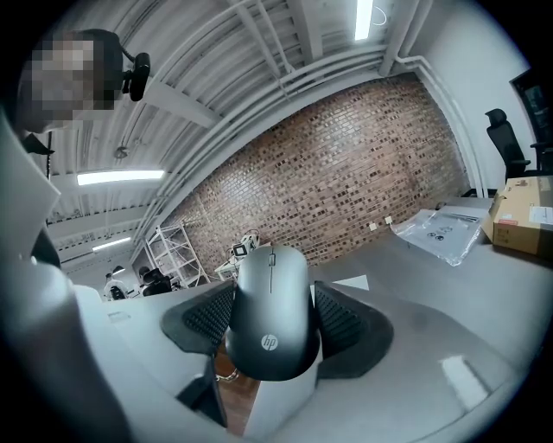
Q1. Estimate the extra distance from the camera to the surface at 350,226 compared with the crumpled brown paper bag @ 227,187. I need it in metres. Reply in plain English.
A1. I'd need a view that shows the crumpled brown paper bag, and this one doesn't.

Q2. Point to a mouse, then give the depth in metres.
A2. 270,303, 0.08 m

